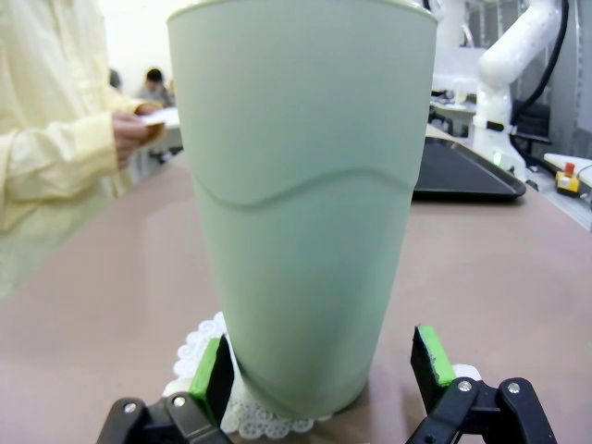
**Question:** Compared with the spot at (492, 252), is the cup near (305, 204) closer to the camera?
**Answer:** Yes

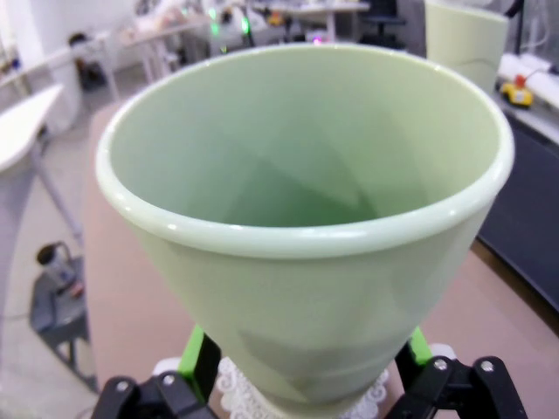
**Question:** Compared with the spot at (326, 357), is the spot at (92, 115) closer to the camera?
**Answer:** No

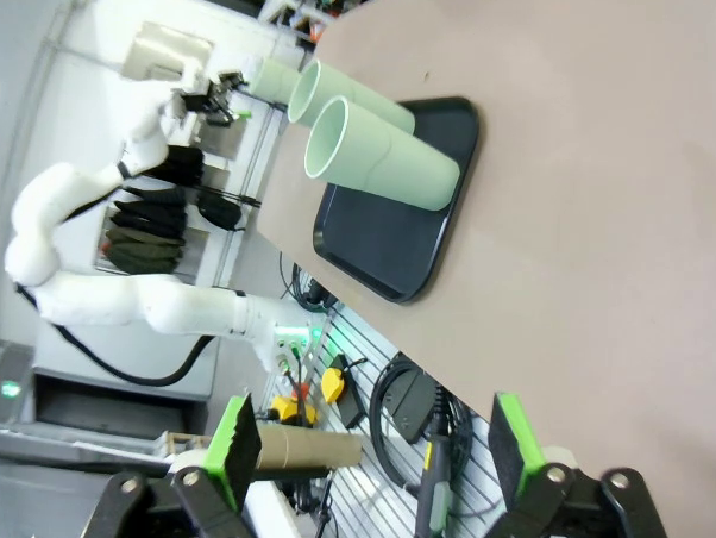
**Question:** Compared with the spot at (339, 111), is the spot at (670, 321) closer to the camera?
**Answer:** Yes

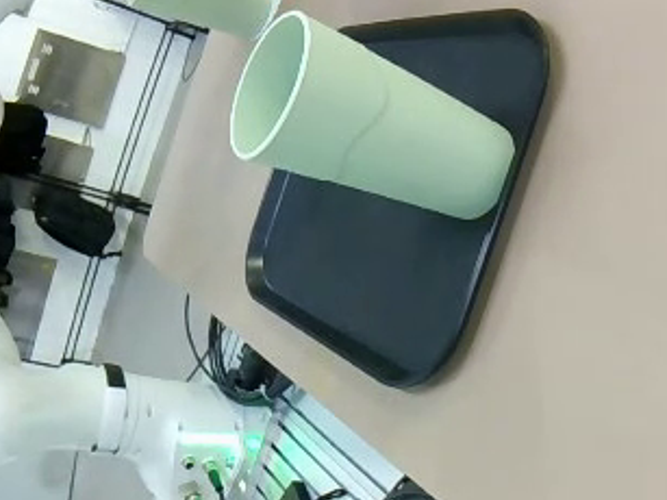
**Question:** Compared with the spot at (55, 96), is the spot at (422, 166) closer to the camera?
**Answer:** Yes

